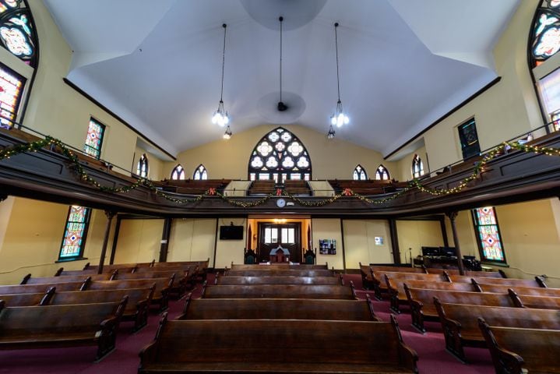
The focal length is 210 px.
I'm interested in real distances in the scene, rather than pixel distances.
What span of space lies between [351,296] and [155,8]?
847 cm

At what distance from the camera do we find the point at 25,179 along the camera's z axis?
3.66 metres

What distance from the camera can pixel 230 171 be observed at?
42.2 ft

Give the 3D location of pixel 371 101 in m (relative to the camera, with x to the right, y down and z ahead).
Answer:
(3.95, -3.69, 8.97)

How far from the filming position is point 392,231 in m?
9.23

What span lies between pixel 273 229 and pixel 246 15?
8906mm

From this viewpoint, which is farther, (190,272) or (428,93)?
(428,93)

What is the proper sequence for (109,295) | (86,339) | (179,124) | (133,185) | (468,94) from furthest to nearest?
1. (179,124)
2. (468,94)
3. (133,185)
4. (109,295)
5. (86,339)

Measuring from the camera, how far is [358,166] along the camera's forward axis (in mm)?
12773

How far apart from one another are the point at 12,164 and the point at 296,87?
951 cm

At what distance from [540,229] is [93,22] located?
45.1 ft

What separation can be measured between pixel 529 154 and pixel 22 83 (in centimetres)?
1175

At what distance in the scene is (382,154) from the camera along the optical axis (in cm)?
1262

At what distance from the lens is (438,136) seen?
841 centimetres

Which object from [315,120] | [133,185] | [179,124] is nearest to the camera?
[133,185]

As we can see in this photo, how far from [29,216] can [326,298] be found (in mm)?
8285

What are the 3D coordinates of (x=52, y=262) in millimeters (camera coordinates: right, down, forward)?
(-6999, 2337, 6375)

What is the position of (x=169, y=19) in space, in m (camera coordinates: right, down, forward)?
(-3.24, -4.91, 6.06)

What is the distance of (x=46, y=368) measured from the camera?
8.29ft

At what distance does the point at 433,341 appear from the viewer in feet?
10.9

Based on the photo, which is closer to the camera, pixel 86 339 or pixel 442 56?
pixel 86 339

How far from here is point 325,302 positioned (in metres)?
2.58
